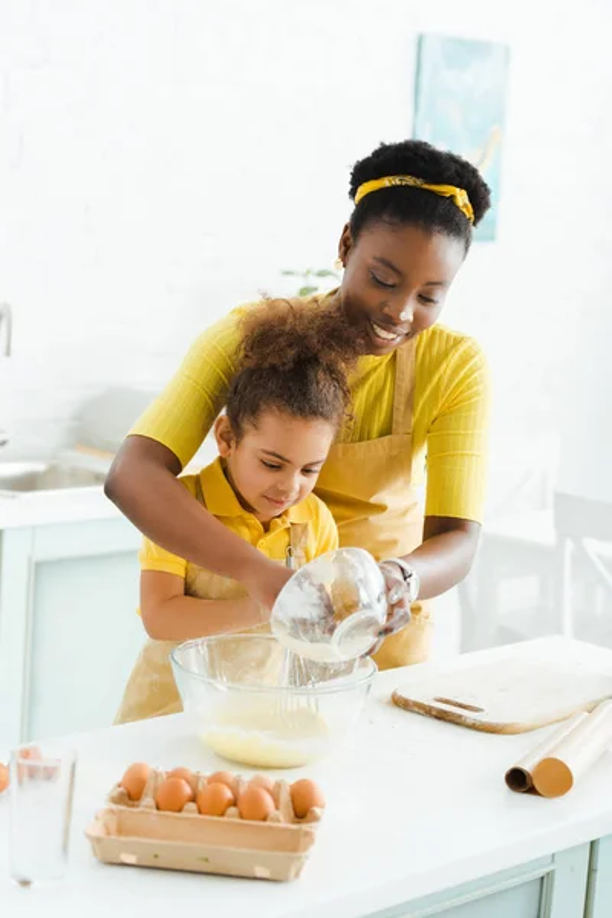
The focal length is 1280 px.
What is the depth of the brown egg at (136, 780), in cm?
124.9
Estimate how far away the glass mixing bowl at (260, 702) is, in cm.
144.9
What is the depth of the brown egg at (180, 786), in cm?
125.3
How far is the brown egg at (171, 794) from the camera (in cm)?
121.2
